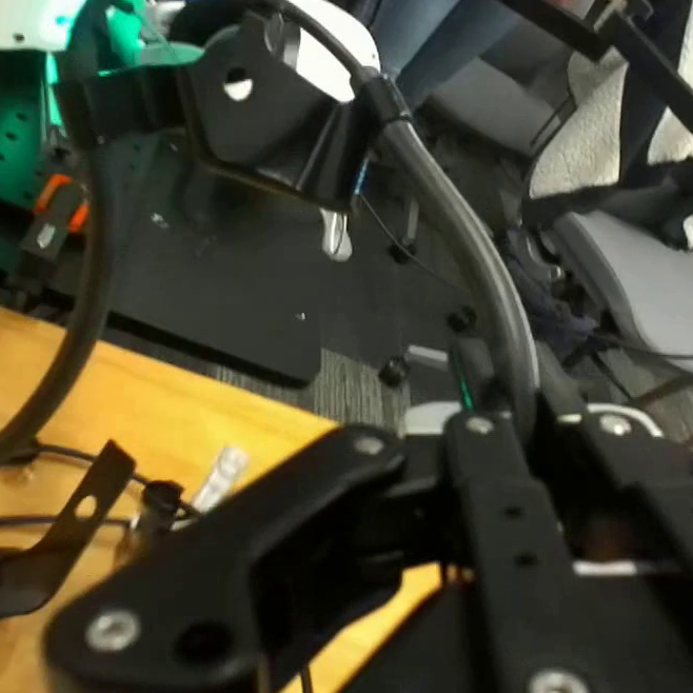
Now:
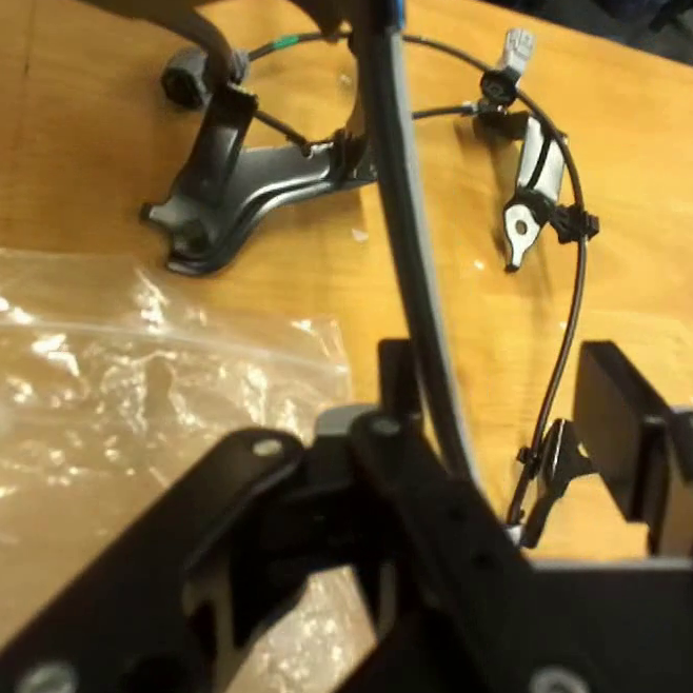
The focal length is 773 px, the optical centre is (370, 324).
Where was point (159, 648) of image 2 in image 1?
on the gripper
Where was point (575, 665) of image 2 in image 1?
on the gripper
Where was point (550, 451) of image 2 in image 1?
out of view
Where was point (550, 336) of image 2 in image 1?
out of view
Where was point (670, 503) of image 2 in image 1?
on the gripper
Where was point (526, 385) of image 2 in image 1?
out of view
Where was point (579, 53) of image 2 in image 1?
hidden
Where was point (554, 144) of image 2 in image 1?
hidden
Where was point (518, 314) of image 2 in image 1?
out of view
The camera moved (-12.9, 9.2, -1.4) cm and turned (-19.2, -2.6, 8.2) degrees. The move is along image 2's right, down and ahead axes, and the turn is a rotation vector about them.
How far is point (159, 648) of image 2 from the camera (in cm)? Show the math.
Same point in image 1: it moves with the camera, so can't triangulate
Estimated depth ~ 8.1 cm
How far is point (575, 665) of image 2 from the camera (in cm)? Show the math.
Same point in image 1: it moves with the camera, so can't triangulate
Estimated depth ~ 7.0 cm
